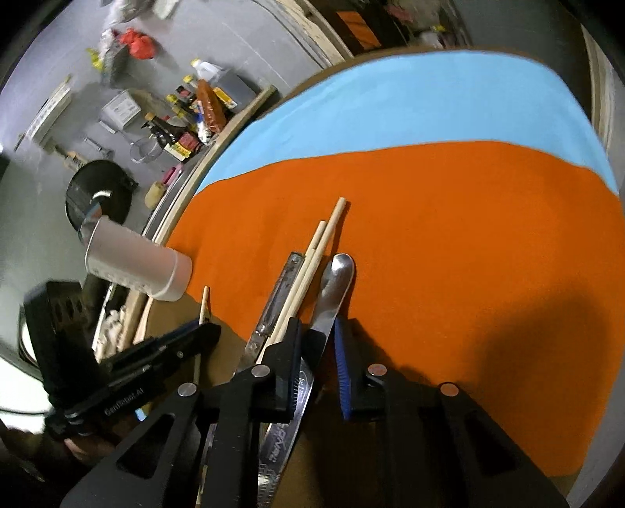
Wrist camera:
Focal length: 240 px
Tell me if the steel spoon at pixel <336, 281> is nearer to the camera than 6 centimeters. no
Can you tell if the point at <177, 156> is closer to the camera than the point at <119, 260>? no
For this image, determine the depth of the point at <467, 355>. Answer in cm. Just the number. 7.0
